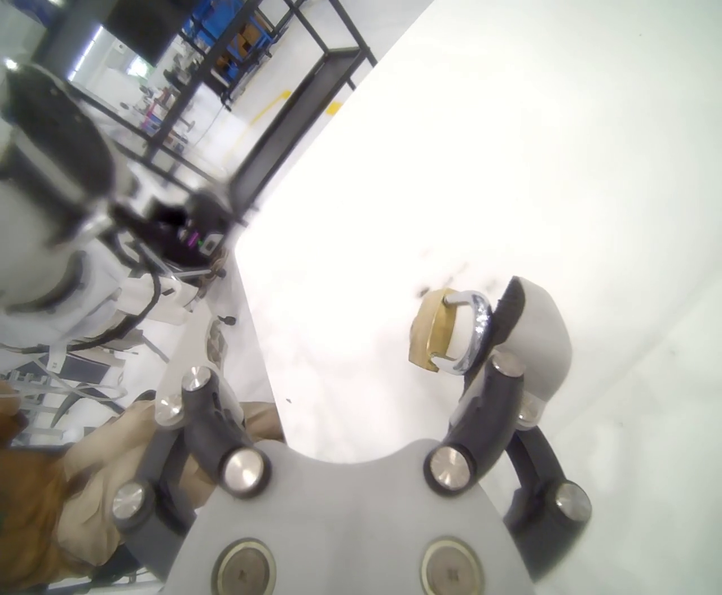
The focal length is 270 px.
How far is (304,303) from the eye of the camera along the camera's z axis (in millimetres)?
286

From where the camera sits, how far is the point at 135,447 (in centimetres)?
59.5

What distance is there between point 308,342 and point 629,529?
0.236 metres

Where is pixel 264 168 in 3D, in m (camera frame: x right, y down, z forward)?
(-0.353, -0.420, 1.005)

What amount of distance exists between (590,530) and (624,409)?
5.7 centimetres

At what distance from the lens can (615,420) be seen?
0.118 meters

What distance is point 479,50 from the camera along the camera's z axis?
0.268 metres

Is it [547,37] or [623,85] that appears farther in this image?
[547,37]

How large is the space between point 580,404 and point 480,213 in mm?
135

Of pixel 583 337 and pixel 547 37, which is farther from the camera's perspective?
pixel 547 37

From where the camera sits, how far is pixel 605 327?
0.133 metres

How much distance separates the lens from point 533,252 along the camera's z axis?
16.8 cm

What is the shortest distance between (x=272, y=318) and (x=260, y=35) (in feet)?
13.034

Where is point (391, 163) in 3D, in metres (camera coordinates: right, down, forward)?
(0.035, -0.126, 0.289)

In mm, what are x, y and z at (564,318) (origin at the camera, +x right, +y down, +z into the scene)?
(114, 21, 146)

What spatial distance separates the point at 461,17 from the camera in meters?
0.307

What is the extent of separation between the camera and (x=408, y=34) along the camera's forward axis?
14.56 inches

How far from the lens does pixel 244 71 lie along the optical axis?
3031mm

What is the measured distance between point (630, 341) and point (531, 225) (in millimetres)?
86

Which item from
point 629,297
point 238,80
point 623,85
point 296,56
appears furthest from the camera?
point 238,80

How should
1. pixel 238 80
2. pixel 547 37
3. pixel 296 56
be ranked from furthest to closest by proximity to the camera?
pixel 238 80, pixel 296 56, pixel 547 37

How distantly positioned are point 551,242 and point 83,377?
3.408m

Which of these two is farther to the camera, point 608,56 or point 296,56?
point 296,56
